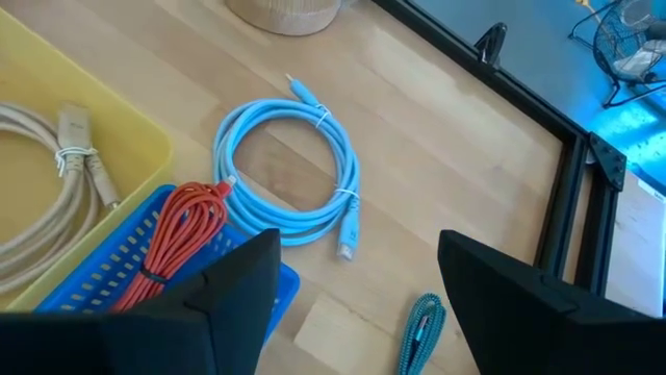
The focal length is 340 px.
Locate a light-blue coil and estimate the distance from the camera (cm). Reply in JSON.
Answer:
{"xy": [286, 171], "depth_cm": 31.5}

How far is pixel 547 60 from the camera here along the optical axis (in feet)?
6.57

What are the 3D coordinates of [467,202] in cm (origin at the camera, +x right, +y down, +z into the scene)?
(14.8, 1.7, 36.8)

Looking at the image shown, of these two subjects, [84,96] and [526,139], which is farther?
[526,139]

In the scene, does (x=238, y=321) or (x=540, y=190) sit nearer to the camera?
(x=238, y=321)

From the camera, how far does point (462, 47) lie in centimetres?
42.9

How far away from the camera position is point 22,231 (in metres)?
0.24

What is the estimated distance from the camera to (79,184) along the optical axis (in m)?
0.24

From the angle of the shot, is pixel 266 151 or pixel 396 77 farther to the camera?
pixel 396 77

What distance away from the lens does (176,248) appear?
212 millimetres

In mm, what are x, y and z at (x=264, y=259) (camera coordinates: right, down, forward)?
(-17, 18, 86)

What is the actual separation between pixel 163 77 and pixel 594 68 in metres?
2.66

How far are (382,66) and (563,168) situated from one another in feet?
0.86

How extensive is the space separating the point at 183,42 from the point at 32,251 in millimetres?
218

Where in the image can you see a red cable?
[179, 234]

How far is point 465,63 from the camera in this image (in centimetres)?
43.5

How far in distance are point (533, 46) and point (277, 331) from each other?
2339mm

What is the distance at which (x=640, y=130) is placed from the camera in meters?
2.06

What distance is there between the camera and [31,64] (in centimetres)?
24.5
